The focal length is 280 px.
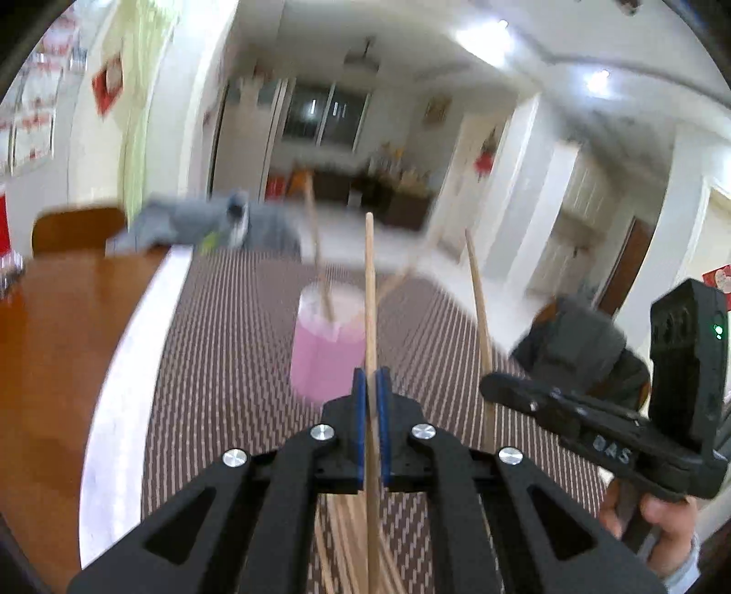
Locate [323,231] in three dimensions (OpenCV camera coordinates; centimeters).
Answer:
(-48.6, -79.7, 296.8)

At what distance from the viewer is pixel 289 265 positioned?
57.2 cm

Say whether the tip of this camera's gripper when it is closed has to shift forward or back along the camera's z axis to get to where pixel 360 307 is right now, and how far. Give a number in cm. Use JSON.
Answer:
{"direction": "forward", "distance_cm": 15.3}

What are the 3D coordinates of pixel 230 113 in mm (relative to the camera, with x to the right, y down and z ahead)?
(-1518, -2107, 2272)

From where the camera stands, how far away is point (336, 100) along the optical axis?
10.951 feet

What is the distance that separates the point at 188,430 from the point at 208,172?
306.8 centimetres

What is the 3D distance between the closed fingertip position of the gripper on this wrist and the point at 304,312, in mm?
138

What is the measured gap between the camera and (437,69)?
8.407 ft

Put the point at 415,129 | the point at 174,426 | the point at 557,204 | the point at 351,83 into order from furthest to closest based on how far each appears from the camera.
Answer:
the point at 415,129
the point at 351,83
the point at 557,204
the point at 174,426

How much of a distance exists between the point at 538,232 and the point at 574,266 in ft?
3.79

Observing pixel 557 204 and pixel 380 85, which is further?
pixel 380 85

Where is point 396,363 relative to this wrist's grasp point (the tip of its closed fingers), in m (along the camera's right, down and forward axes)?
(0.040, 0.047, 0.260)

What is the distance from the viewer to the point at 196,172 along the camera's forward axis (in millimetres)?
1819

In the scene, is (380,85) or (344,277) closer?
(344,277)

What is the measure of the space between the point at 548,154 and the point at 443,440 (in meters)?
3.55

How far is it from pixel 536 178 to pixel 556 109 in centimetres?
94.5

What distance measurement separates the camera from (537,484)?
0.05 meters

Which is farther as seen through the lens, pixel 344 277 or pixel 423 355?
pixel 344 277

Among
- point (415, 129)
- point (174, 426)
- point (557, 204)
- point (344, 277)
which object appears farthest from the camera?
point (415, 129)

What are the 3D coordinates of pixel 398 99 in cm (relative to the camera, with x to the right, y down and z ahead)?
(47.1, -323.7, 355.5)

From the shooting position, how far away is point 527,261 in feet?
9.55

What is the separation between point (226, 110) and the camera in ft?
7.35

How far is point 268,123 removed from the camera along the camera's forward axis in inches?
98.71

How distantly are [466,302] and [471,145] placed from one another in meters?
2.12

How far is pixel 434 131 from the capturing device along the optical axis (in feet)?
11.38

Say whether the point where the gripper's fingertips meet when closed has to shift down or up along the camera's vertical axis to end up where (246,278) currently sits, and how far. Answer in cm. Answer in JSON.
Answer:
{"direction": "up", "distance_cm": 8.3}

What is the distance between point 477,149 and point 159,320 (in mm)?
3642
